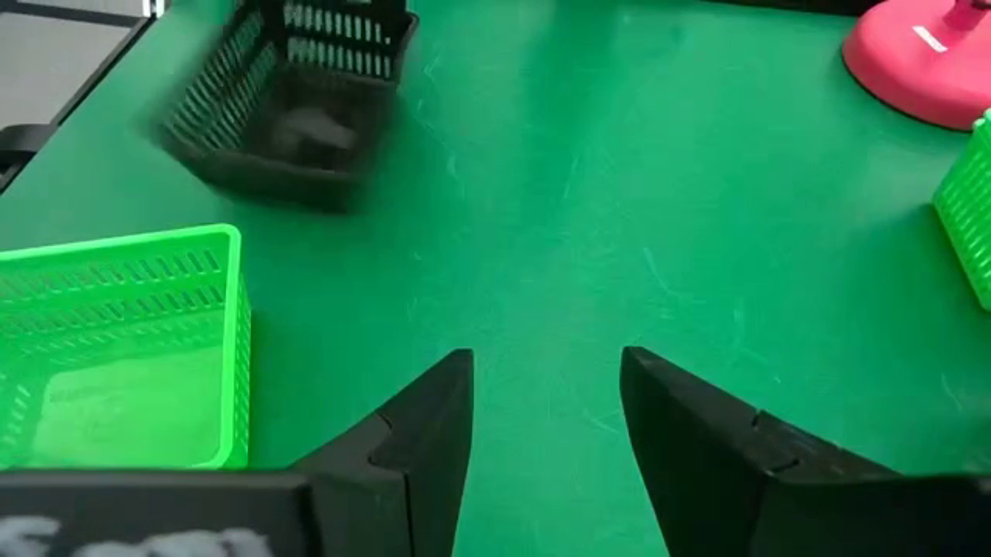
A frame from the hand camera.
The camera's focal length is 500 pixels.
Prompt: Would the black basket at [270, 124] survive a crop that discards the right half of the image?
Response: Yes.

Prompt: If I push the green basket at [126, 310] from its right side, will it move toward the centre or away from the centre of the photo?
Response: Away from the centre.

